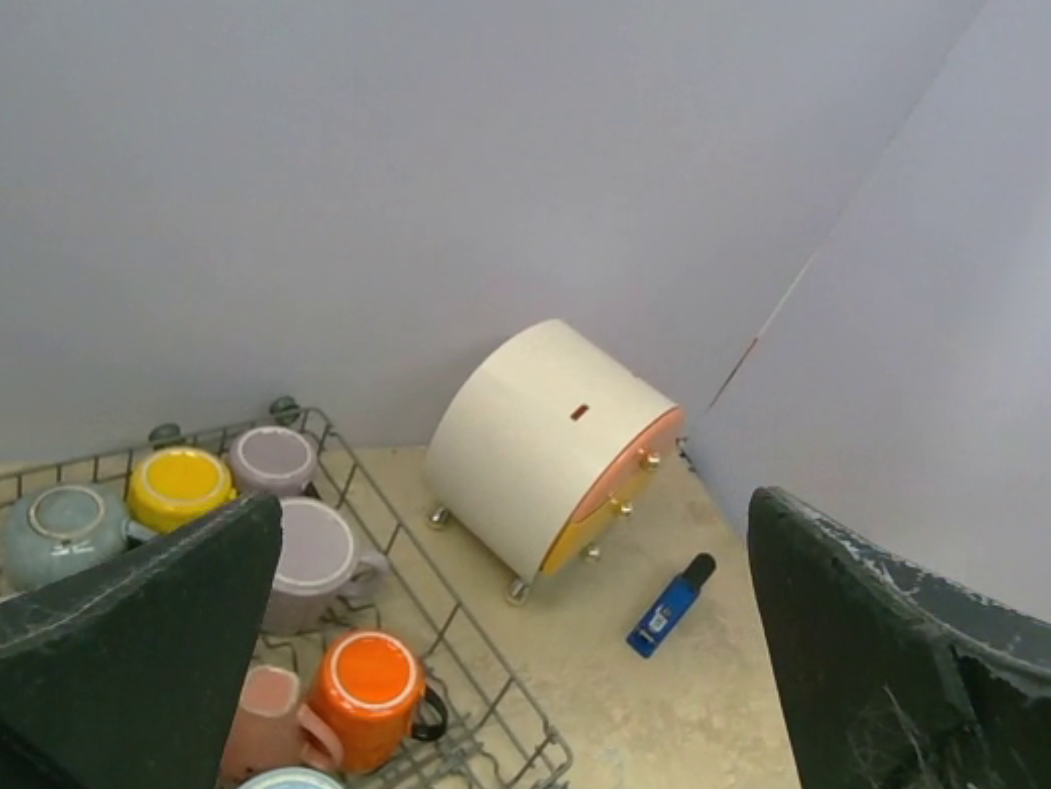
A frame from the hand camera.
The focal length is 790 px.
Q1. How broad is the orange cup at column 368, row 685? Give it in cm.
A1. 8.4

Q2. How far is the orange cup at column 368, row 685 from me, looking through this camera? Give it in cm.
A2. 62.1

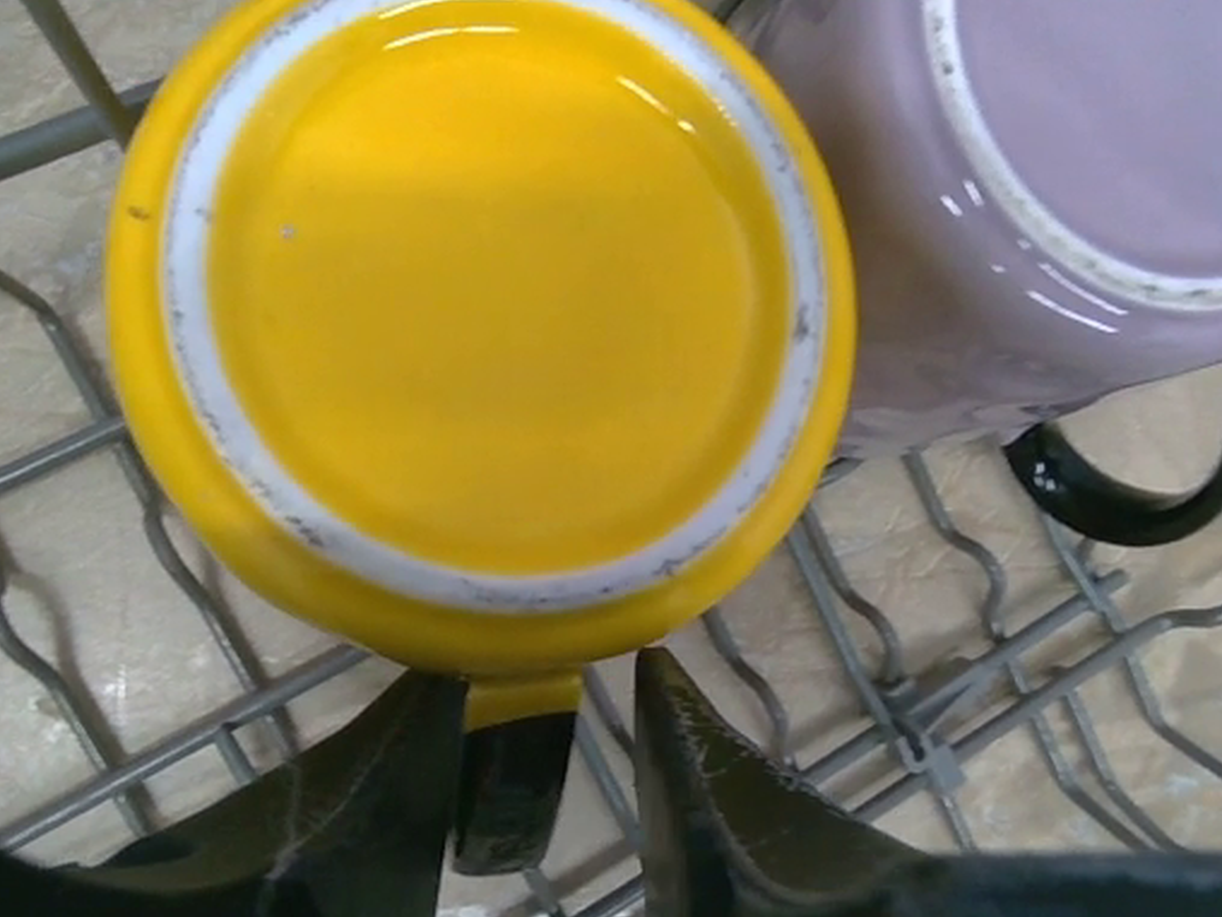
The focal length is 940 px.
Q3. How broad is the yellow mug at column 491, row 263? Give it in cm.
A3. 7.8

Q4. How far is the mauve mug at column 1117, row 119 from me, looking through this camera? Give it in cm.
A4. 11.5

